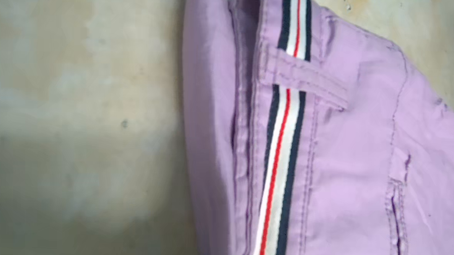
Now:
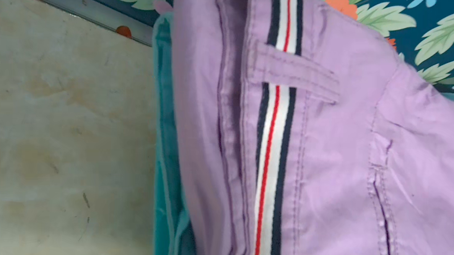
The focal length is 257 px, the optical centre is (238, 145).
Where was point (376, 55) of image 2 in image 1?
moved
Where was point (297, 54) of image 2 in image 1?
moved
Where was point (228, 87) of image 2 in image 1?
moved
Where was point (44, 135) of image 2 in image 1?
out of view
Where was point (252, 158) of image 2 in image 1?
moved
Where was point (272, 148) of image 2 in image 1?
moved
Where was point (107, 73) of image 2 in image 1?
out of view
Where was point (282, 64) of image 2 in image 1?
moved
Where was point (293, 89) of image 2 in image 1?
moved
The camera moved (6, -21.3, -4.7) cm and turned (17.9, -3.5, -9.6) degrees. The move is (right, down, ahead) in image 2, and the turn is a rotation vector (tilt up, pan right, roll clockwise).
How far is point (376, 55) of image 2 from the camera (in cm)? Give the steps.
Match in image 1: it moved, so can't triangulate
Depth ~ 17.5 cm
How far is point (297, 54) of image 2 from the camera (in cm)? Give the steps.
Match in image 1: it moved, so can't triangulate
Depth ~ 11.4 cm
